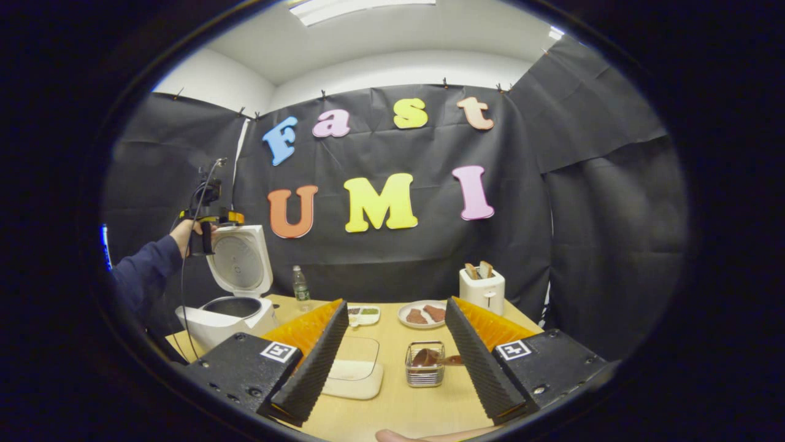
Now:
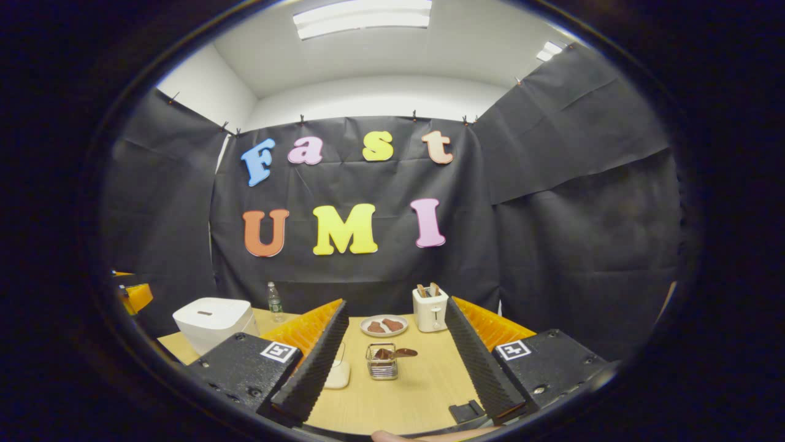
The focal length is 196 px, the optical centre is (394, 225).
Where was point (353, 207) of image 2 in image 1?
[388, 177]
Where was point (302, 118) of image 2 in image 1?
[323, 93]
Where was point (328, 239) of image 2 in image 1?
[362, 214]
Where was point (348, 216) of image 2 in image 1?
[383, 187]
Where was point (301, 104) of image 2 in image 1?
[321, 84]
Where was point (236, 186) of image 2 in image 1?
[259, 167]
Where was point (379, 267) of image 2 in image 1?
[421, 244]
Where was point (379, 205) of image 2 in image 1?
[417, 175]
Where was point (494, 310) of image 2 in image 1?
[542, 295]
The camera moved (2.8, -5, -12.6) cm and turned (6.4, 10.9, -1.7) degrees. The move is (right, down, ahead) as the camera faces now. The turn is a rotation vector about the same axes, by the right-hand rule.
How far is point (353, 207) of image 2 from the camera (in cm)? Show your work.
Same point in image 1: (388, 177)
Lens distortion: too large to triangulate
Estimated depth ≈ 111.2 cm
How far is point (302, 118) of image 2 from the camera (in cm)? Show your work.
Same point in image 1: (323, 93)
Lens distortion: too large to triangulate
Estimated depth ≈ 109.5 cm
